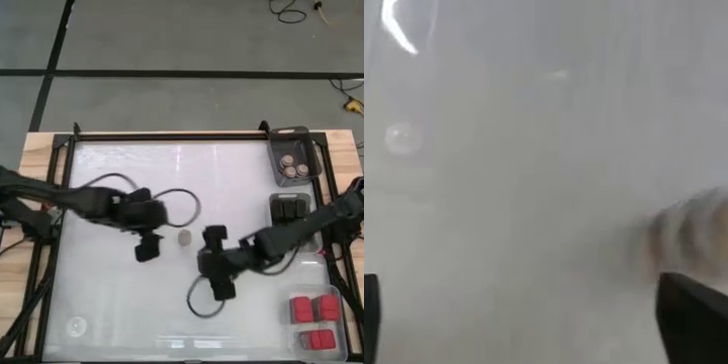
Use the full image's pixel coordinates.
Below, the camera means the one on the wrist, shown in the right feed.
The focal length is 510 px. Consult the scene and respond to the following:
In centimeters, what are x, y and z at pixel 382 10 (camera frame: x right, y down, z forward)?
(-8.1, -8.4, 24.6)

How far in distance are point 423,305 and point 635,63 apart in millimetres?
168

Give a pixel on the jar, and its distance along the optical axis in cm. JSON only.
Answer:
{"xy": [722, 233], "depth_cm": 20.6}

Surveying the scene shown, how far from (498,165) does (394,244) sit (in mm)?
61

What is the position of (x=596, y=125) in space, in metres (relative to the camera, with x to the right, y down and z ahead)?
(0.024, -0.028, 0.262)

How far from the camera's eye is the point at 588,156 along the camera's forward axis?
0.255 m

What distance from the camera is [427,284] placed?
211mm

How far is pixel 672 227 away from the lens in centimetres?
24.4

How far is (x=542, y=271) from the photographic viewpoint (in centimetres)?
22.9

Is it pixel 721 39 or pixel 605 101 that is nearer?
pixel 605 101

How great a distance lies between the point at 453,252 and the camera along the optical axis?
21.9 cm

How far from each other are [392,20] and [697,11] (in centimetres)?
17.1

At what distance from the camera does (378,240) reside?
0.211 meters

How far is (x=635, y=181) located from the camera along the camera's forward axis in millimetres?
258

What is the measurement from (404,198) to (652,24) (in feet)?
0.553

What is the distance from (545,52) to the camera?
0.266 meters

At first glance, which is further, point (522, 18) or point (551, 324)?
point (522, 18)
